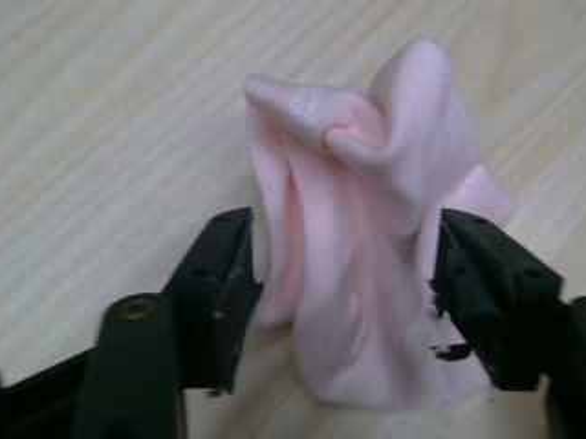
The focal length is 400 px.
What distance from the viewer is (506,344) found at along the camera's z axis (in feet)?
0.217

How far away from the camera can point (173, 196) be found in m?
0.134

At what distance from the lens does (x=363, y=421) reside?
121mm

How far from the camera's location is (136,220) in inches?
5.20

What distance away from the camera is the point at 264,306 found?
0.098m

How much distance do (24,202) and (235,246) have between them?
90 millimetres

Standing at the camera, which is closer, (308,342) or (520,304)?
(520,304)

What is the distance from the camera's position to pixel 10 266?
12.8cm

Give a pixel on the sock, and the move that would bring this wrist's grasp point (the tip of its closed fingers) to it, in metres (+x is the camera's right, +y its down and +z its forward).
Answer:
(363, 227), offset (0.003, -0.005, -0.015)

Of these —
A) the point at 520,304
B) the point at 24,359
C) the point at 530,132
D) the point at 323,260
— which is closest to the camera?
the point at 520,304

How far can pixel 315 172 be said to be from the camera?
0.097 metres

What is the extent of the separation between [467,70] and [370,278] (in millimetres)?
101

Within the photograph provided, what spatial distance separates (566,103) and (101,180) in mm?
174

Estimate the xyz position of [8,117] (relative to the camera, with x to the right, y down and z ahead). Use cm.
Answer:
(-9.6, -3.4, 13.8)

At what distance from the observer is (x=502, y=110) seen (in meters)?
0.147

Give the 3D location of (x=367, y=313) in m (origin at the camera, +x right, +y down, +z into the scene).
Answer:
(0.019, 0.024, 0.101)

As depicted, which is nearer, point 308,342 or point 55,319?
point 308,342
